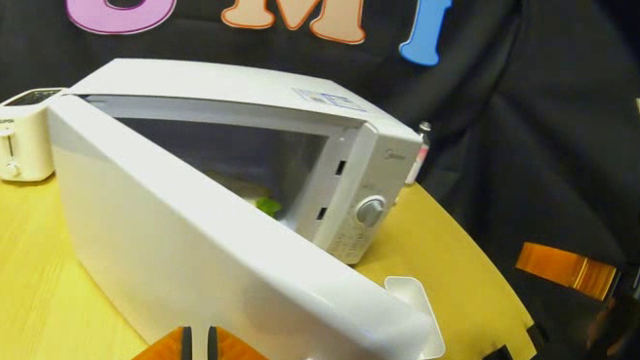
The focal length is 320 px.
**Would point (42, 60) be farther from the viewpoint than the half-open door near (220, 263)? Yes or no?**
Yes

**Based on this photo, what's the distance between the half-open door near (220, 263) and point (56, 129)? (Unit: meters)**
I get 0.220 m.

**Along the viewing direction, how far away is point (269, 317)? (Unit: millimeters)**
Roughly 131 mm.

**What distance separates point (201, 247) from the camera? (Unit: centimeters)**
Maybe 14.0 cm.

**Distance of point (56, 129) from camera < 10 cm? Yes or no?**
No

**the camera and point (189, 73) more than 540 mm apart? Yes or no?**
No

